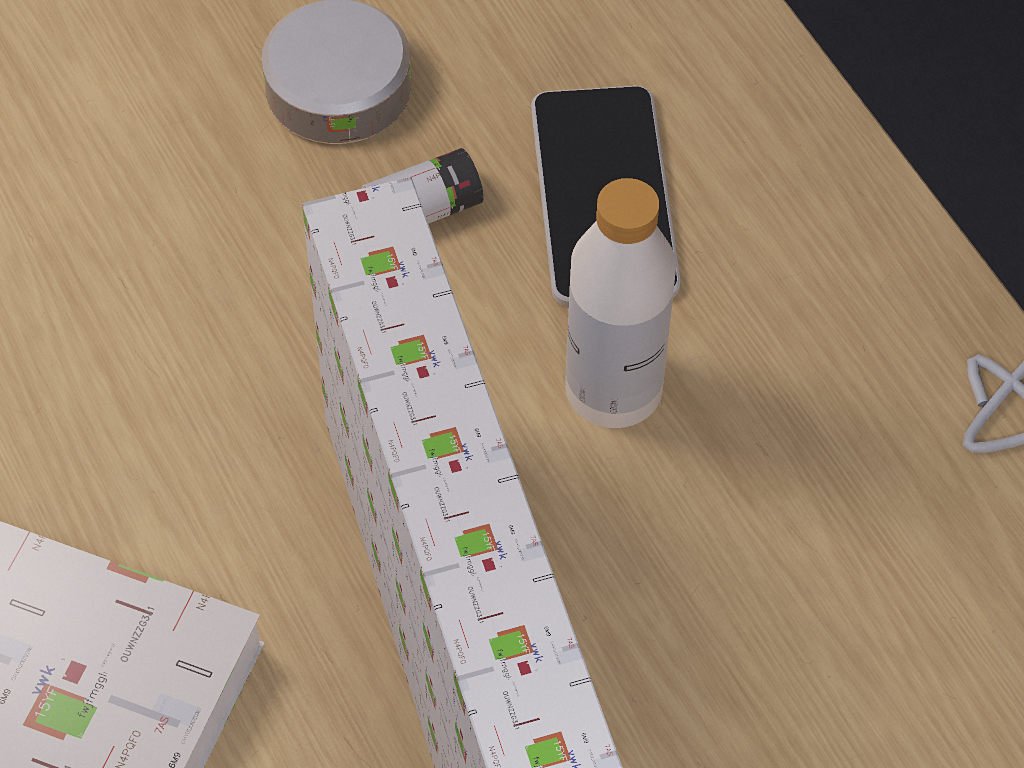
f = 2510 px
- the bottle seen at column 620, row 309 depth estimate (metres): 1.24
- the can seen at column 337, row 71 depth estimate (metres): 1.42
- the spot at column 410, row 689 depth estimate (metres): 1.26
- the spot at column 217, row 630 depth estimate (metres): 1.24
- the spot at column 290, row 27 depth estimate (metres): 1.44
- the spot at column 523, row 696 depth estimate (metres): 1.04
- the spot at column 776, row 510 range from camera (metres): 1.32
